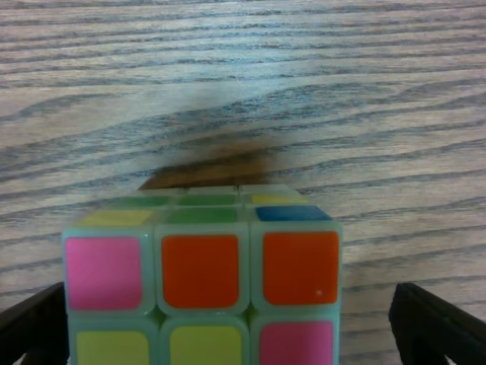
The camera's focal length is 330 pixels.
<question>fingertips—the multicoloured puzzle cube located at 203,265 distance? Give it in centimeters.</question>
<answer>I'd put it at 3.7 centimeters.</answer>
